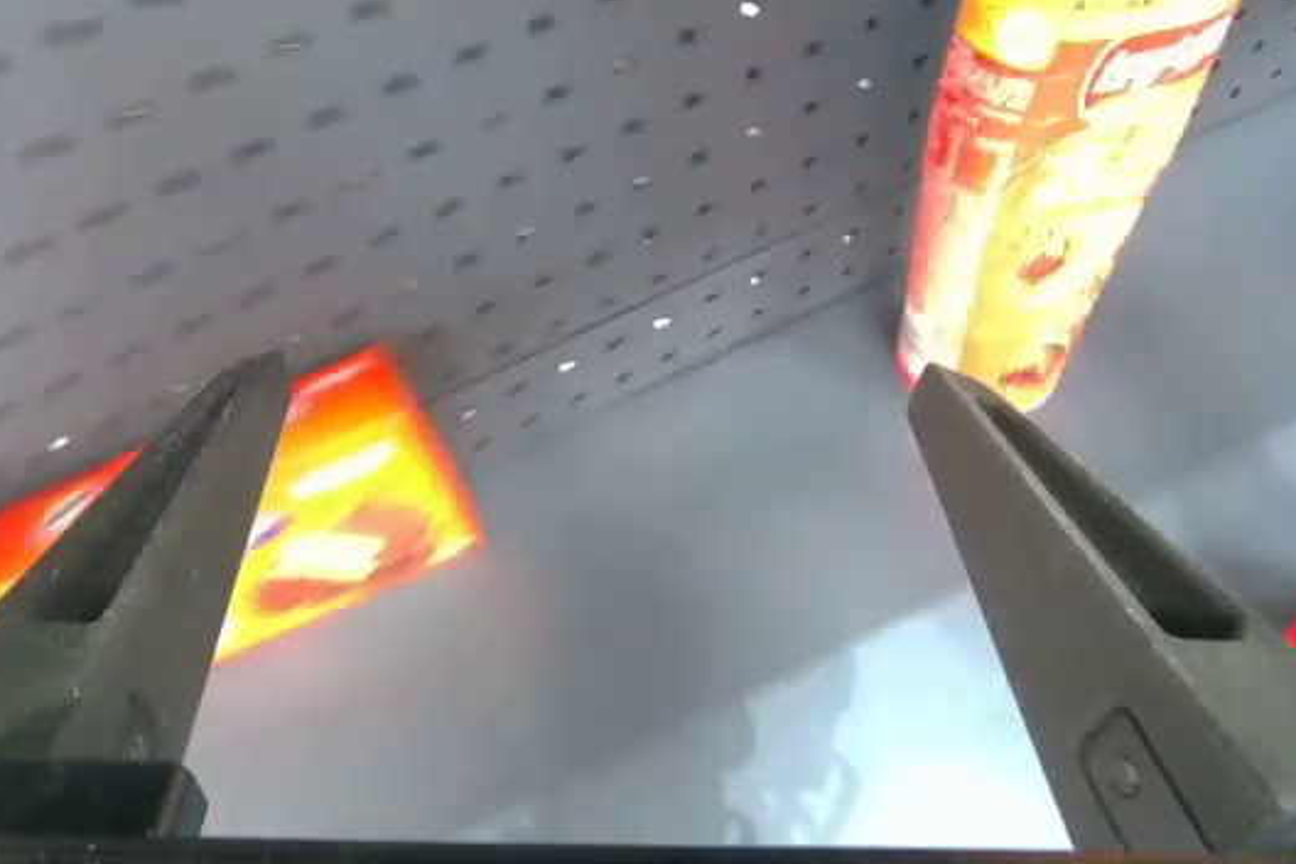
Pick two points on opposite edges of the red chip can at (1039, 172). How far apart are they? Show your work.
Actual span: about 7.2 cm
Endpoints: (927, 143), (1145, 200)
Apparent span = sqrt((1145 - 927)^2 + (200 - 143)^2) = 225 px
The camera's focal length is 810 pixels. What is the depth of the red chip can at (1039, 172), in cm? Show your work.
Depth = focal length * actual span / apparent span = 810 * 7.2 / 225 = 25.9 cm
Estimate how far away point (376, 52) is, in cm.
24.9
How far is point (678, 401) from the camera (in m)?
0.399
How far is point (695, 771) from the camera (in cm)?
29.3
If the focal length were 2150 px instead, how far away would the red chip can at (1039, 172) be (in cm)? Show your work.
Depth = focal length * actual span / apparent span = 2150 * 7.2 / 225 = 68.8 cm
